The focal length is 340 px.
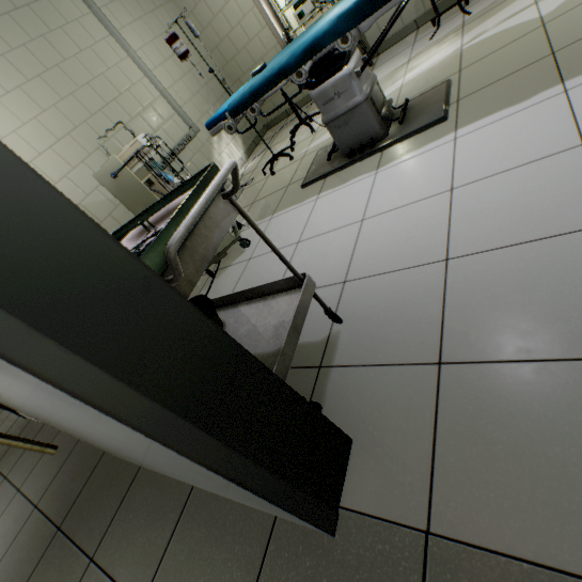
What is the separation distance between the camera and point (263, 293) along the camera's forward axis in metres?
1.68

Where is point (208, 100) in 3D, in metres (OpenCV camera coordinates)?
(-1.17, -2.68, 4.74)

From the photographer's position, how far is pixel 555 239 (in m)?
1.25

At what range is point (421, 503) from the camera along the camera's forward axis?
0.96 m

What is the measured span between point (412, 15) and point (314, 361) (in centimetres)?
448

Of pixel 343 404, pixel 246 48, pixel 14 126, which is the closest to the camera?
pixel 343 404

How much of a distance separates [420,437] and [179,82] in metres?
4.96

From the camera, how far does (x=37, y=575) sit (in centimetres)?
172

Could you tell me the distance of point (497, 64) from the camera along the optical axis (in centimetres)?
235

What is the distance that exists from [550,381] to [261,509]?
3.26 ft

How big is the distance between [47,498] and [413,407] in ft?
8.08

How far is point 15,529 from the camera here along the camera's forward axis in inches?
85.0

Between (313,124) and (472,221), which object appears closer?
(472,221)

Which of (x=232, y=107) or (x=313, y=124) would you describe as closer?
(x=232, y=107)

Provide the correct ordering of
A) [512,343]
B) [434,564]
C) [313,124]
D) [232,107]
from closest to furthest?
[434,564], [512,343], [232,107], [313,124]

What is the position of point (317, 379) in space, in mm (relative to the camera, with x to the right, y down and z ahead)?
(110, 380, 1473)

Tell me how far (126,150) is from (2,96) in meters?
1.61

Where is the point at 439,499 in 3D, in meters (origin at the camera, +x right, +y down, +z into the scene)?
(0.40, 0.56, 0.95)

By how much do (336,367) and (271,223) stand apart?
5.76ft

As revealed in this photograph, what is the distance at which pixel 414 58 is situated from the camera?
11.4 ft

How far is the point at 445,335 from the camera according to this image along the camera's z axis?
1.26m

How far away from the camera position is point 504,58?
2.35m

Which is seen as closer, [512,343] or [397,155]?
[512,343]
